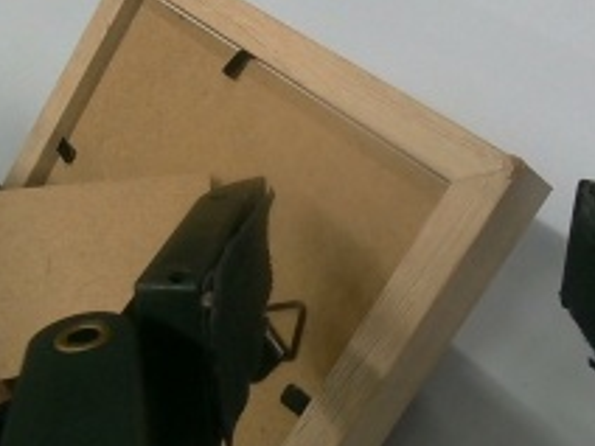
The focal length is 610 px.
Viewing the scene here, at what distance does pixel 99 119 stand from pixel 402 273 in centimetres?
9.4

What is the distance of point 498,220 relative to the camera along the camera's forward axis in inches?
4.24

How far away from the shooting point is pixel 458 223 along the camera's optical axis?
0.104 metres

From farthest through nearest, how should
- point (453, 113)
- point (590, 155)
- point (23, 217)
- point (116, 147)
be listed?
point (453, 113)
point (590, 155)
point (116, 147)
point (23, 217)

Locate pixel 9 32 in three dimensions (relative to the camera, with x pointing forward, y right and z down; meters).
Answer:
(0.294, -0.133, -0.089)

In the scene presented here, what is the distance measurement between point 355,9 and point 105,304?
167 mm

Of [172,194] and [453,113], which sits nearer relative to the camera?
[172,194]

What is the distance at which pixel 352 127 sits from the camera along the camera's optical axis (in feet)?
0.398

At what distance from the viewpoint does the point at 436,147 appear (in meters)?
0.108

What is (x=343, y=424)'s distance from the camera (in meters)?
0.110

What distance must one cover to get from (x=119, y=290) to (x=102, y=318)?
0.187ft

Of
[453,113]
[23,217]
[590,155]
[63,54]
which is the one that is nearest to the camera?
[23,217]

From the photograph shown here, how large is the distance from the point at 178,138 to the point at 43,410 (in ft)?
0.310

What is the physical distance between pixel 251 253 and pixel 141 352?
2.2 centimetres

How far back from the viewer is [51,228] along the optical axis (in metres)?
0.132

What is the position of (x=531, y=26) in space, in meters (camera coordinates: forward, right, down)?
(0.214, 0.086, -0.072)

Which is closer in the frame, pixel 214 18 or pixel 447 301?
pixel 447 301

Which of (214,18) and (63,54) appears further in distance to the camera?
(63,54)

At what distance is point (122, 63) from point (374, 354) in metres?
0.100

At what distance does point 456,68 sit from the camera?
213 millimetres

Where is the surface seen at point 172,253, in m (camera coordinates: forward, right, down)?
(0.078, -0.015, 0.004)

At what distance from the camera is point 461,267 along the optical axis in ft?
0.350

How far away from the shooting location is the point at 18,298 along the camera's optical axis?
13.0 cm
